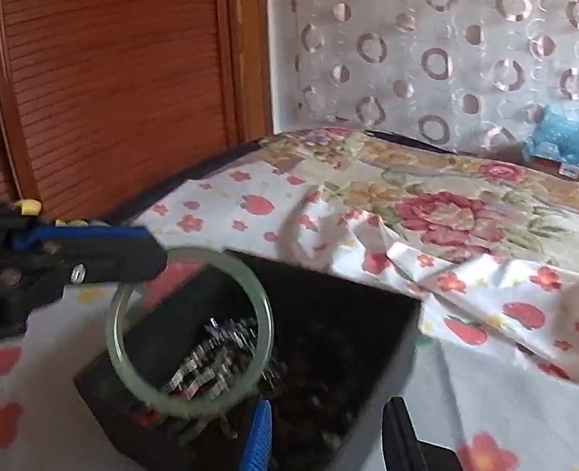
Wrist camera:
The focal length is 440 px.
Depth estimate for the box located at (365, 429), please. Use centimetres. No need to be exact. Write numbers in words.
Seventeen centimetres.
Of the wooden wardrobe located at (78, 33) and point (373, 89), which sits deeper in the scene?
Point (373, 89).
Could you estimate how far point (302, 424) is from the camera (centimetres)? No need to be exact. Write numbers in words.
Twenty centimetres.
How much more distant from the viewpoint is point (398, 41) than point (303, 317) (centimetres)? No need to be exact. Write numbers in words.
One hundred sixty-two centimetres.
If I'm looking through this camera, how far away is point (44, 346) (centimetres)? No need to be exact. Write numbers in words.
Twenty-nine centimetres.
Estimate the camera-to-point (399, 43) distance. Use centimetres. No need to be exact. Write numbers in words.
One hundred eighty-seven centimetres.
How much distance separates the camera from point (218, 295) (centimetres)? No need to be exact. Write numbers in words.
Twenty-seven centimetres.
